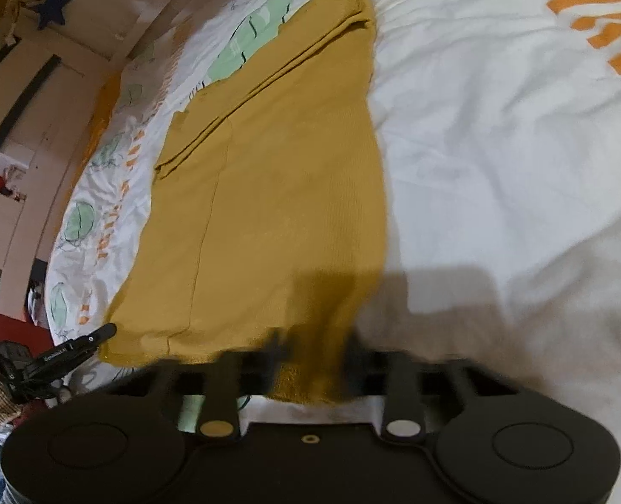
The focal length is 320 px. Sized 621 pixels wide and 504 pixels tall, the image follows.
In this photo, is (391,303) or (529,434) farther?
(391,303)

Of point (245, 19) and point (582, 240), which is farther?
point (245, 19)

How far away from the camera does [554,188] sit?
0.369ft

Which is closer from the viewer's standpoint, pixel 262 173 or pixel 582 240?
pixel 582 240

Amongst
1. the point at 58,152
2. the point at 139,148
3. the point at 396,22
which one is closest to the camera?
the point at 396,22

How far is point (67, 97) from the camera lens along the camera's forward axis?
3.139 ft

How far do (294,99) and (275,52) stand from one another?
13.0 centimetres

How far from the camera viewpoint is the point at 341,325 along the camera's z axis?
0.158m

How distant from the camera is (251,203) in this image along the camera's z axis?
10.26 inches

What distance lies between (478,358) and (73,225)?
37.62 inches

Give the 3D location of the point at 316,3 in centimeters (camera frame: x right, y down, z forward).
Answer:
(0.7, -34.1, 33.5)

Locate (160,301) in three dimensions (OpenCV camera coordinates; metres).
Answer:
(-0.161, 0.052, 0.311)

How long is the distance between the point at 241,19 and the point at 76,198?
68.2cm

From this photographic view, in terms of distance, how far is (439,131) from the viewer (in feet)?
0.543

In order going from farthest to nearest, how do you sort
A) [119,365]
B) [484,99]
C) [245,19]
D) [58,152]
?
[58,152]
[245,19]
[119,365]
[484,99]

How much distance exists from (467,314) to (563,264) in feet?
0.163

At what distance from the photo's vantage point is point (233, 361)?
8.8 centimetres

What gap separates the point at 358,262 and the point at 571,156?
12.8 centimetres

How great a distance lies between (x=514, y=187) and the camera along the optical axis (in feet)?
0.415

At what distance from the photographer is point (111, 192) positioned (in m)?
0.745

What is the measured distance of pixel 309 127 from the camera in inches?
9.58

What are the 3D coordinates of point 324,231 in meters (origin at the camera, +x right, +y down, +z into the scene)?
(0.009, -0.012, 0.192)

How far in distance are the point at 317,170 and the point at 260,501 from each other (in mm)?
202
